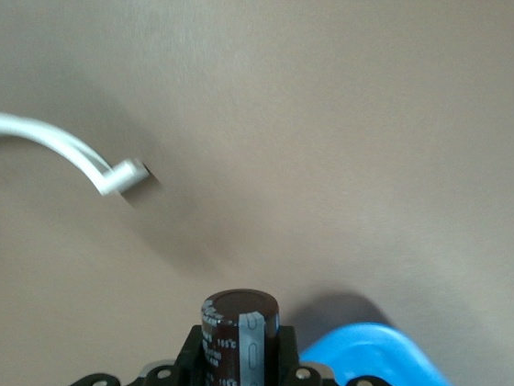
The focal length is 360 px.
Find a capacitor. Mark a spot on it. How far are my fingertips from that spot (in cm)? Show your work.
Where the fingertips would meet: at (242, 359), depth ≈ 16.4 cm
Capacitor: at (239, 335), depth ≈ 12.4 cm
Forward = object depth − fingertip depth = 12.4 − 16.4 = -4.0 cm
Right of the fingertips ≈ 0.1 cm
Down from the fingertips ≈ -2.3 cm
Distance = √(forward² + right² + down²) = √((-4.0)² + 0.1² + (-2.3)²) = 4.6 cm
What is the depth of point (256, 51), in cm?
21.3
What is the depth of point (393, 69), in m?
0.21
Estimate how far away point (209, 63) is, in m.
0.21
